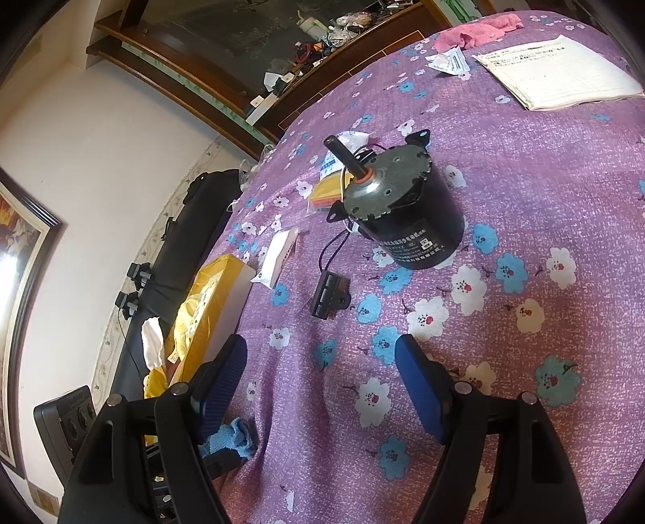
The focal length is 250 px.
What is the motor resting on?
Bedsheet
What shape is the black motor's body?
The motor's body is a cylinder.
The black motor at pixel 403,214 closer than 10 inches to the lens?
Yes.
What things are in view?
Motor, flowered sheet, papers, cloths, picture frame, gripper
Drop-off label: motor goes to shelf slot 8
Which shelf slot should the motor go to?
The motor should go to shelf slot 8.
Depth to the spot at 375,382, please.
About 5.0 inches.
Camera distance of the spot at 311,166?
About 14.8 inches.
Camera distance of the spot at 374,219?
About 4.7 inches.
